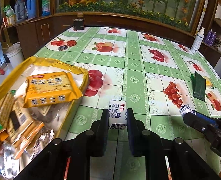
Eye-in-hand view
| distance from the small white-and-blue wrapped candy at pixel (117,114) to the orange biscuit packet at pixel (51,89) | 4.2in |
| distance from the dark jar at pixel (79,23) to the spot at pixel (132,176) | 23.9in |
| distance from the spot at pixel (183,136) to the spot at pixel (51,156) | 8.8in |
| distance from the spot at pixel (36,139) to the spot at pixel (76,110) | 3.8in |
| distance from the spot at pixel (37,58) to the spot at pixel (45,102) | 6.3in |
